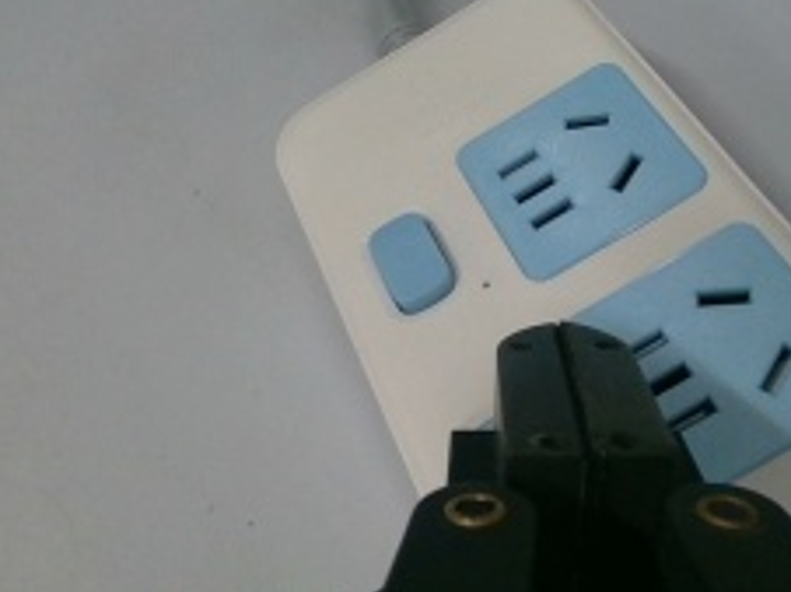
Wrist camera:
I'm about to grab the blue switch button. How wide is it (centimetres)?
1.1 cm.

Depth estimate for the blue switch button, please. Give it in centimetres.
13.0 cm.

